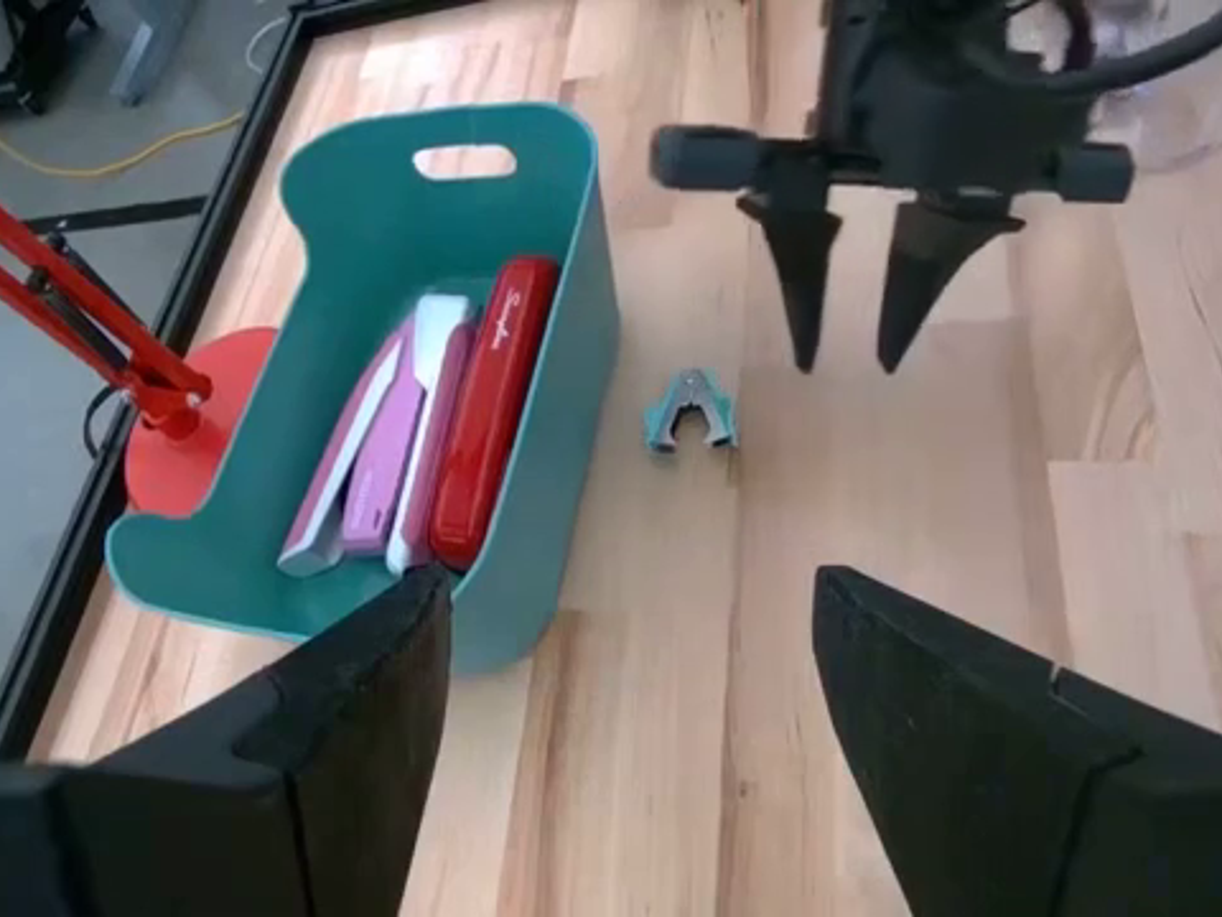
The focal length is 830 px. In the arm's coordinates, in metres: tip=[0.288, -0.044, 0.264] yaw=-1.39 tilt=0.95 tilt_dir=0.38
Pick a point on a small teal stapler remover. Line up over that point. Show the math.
Small teal stapler remover: at (696, 390)
Going straight down, the gripper lands at: (772, 868)
Error right in the image ≈ -0.008 m
Error up in the image ≈ 0.220 m
Image right, in the arm's axes = (cos(yaw), sin(yaw)) = (cos(-1.39), sin(-1.39)) = (0.180, -0.984)
Image up, in the arm's axes = (-sin(yaw), cos(yaw)) = (0.984, 0.180)
Move = error right * image right + error up * image up = -0.008 * (0.180, -0.984) + 0.220 * (0.984, 0.180) = (0.215, 0.047) m
New position = tip + move = (0.288, -0.044) + (0.215, 0.047) = (0.503, 0.003) m
Distance to move = sqrt(0.215^2 + 0.047^2) = 0.220 m
Lined up before moving (within 0.02 m)? 0.220 >= 0.02, so no
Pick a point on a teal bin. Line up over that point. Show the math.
Teal bin: at (563, 304)
Going straight down, the gripper lands at: (772, 868)
Error right in the image ≈ -0.050 m
Error up in the image ≈ 0.200 m
Image right, in the arm's axes = (cos(yaw), sin(yaw)) = (cos(-1.39), sin(-1.39)) = (0.180, -0.984)
Image up, in the arm's axes = (-sin(yaw), cos(yaw)) = (0.984, 0.180)
Move = error right * image right + error up * image up = -0.050 * (0.180, -0.984) + 0.200 * (0.984, 0.180) = (0.188, 0.085) m
New position = tip + move = (0.288, -0.044) + (0.188, 0.085) = (0.476, 0.041) m
Distance to move = sqrt(0.188^2 + 0.085^2) = 0.206 m
Lined up before moving (within 0.02 m)? 0.206 >= 0.02, so no
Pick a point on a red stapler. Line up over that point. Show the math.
Red stapler: at (482, 406)
Going straight down, the gripper lands at: (772, 868)
Error right in the image ≈ -0.109 m
Error up in the image ≈ 0.204 m
Image right, in the arm's axes = (cos(yaw), sin(yaw)) = (cos(-1.39), sin(-1.39)) = (0.180, -0.984)
Image up, in the arm's axes = (-sin(yaw), cos(yaw)) = (0.984, 0.180)
Move = error right * image right + error up * image up = -0.109 * (0.180, -0.984) + 0.204 * (0.984, 0.180) = (0.181, 0.144) m
New position = tip + move = (0.288, -0.044) + (0.181, 0.144) = (0.469, 0.100) m
Distance to move = sqrt(0.181^2 + 0.144^2) = 0.231 m
Lined up before moving (within 0.02 m)? 0.231 >= 0.02, so no
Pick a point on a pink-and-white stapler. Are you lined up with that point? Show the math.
Pink-and-white stapler: at (380, 436)
Going straight down, the gripper lands at: (772, 868)
Error right in the image ≈ -0.175 m
Error up in the image ≈ 0.211 m
Image right, in the arm's axes = (cos(yaw), sin(yaw)) = (cos(-1.39), sin(-1.39)) = (0.180, -0.984)
Image up, in the arm's axes = (-sin(yaw), cos(yaw)) = (0.984, 0.180)
Move = error right * image right + error up * image up = -0.175 * (0.180, -0.984) + 0.211 * (0.984, 0.180) = (0.176, 0.210) m
New position = tip + move = (0.288, -0.044) + (0.176, 0.210) = (0.464, 0.166) m
Distance to move = sqrt(0.176^2 + 0.210^2) = 0.274 m
Lined up (within 0.02 m)? 0.274 >= 0.02, so no
